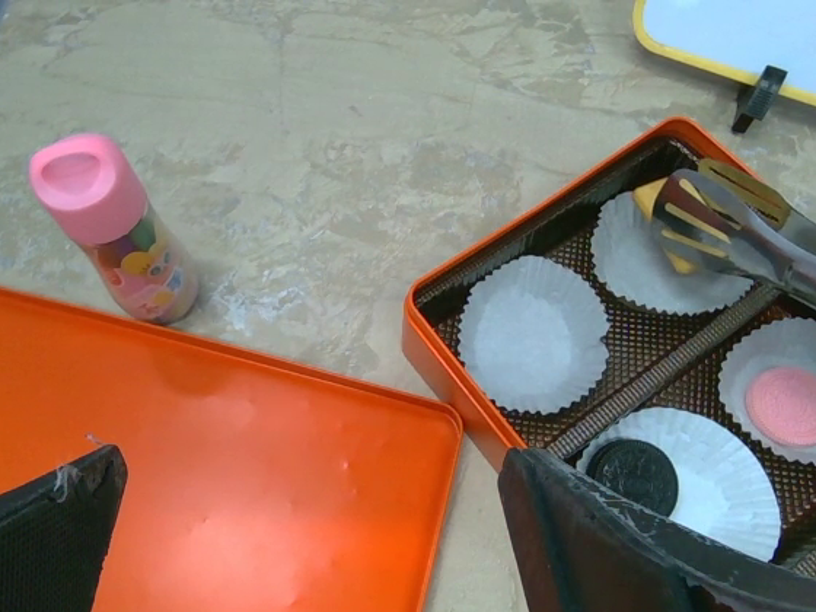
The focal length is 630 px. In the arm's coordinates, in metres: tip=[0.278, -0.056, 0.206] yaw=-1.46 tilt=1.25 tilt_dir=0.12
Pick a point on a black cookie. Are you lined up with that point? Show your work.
Black cookie: pixel (630, 467)
Spot straight below the gripper: (358, 554)
Gap right in the image ~ 0.136 m
Gap up in the image ~ 0.037 m
Image right, in the arm's axes = (cos(yaw), sin(yaw)) = (cos(-1.46), sin(-1.46)) = (0.111, -0.994)
Image up, in the arm's axes = (-sin(yaw), cos(yaw)) = (0.994, 0.111)
Move = gap right * image right + gap up * image up = 0.136 * (0.111, -0.994) + 0.037 * (0.994, 0.111) = (0.052, -0.131) m
Target = tip + move = (0.278, -0.056) + (0.052, -0.131) = (0.330, -0.187) m
Distance to move = sqrt(0.052**2 + (-0.131)**2) = 0.141 m
Lined up (within 0.02 m)? 0.141 >= 0.02, so no
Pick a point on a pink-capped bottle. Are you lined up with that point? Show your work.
Pink-capped bottle: pixel (80, 175)
Spot straight below the gripper: (358, 554)
Gap right in the image ~ -0.114 m
Gap up in the image ~ 0.141 m
Image right, in the arm's axes = (cos(yaw), sin(yaw)) = (cos(-1.46), sin(-1.46)) = (0.111, -0.994)
Image up, in the arm's axes = (-sin(yaw), cos(yaw)) = (0.994, 0.111)
Move = gap right * image right + gap up * image up = -0.114 * (0.111, -0.994) + 0.141 * (0.994, 0.111) = (0.127, 0.129) m
Target = tip + move = (0.278, -0.056) + (0.127, 0.129) = (0.405, 0.073) m
Distance to move = sqrt(0.127**2 + 0.129**2) = 0.181 m
Lined up (within 0.02 m)? 0.181 >= 0.02, so no
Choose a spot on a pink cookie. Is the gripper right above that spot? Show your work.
Pink cookie: pixel (789, 399)
Spot straight below the gripper: (358, 554)
Gap right in the image ~ 0.232 m
Gap up in the image ~ 0.076 m
Image right, in the arm's axes = (cos(yaw), sin(yaw)) = (cos(-1.46), sin(-1.46)) = (0.111, -0.994)
Image up, in the arm's axes = (-sin(yaw), cos(yaw)) = (0.994, 0.111)
Move = gap right * image right + gap up * image up = 0.232 * (0.111, -0.994) + 0.076 * (0.994, 0.111) = (0.101, -0.222) m
Target = tip + move = (0.278, -0.056) + (0.101, -0.222) = (0.379, -0.278) m
Distance to move = sqrt(0.101**2 + (-0.222)**2) = 0.244 m
Lined up (within 0.02 m)? 0.244 >= 0.02, so no
